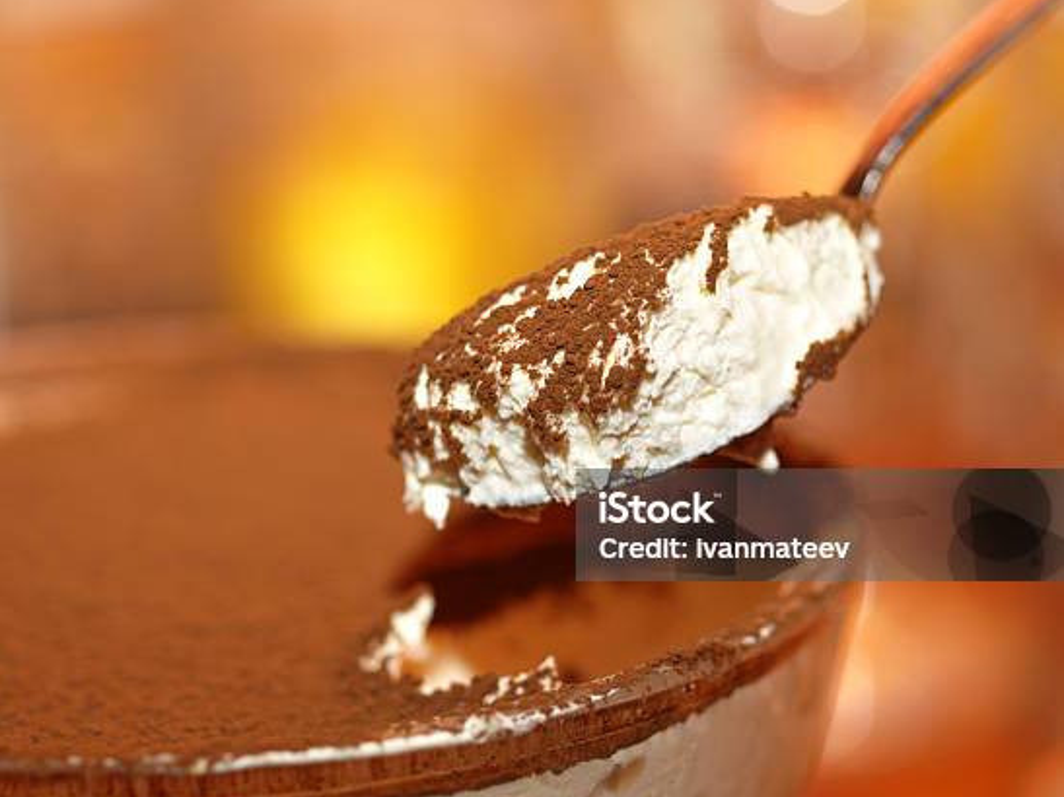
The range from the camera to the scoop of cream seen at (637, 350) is 0.236 meters.
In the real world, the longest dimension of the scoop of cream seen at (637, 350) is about 0.056 meters.
